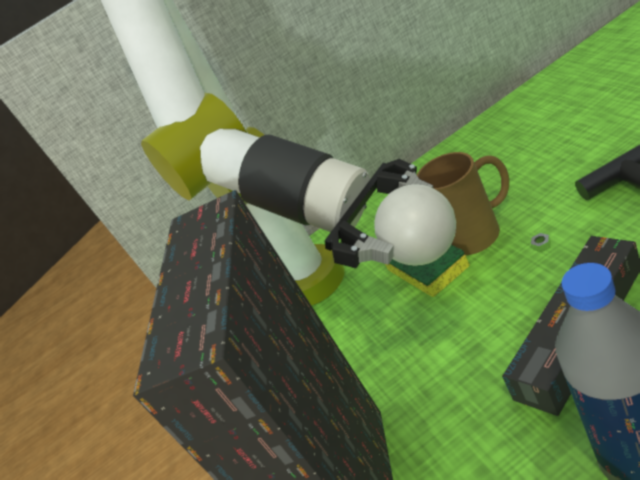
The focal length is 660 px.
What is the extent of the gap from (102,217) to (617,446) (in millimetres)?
671

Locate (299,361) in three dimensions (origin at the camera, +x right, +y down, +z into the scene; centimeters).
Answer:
(-1.5, 9.1, 49.2)

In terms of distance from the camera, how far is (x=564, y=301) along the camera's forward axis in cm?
63.0

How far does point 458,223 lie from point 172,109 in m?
0.356

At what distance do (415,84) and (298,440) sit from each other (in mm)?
699

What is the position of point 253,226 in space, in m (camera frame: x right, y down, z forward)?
(-0.053, -0.011, 0.523)

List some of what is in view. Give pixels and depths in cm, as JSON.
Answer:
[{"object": "box", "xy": [251, 361], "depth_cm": 40.3}, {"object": "ball", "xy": [416, 224], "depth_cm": 51.1}]

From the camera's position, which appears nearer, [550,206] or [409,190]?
[409,190]

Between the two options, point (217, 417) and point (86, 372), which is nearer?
point (217, 417)

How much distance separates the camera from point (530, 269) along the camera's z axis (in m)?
0.736

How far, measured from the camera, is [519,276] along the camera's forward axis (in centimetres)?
73.6

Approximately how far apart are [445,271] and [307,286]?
180 mm

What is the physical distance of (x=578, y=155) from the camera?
2.790ft

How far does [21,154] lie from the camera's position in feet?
11.631

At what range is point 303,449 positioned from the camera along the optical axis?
0.424 metres

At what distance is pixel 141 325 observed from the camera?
9.214 feet

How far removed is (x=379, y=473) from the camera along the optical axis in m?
0.575

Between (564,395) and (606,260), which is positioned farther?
(606,260)
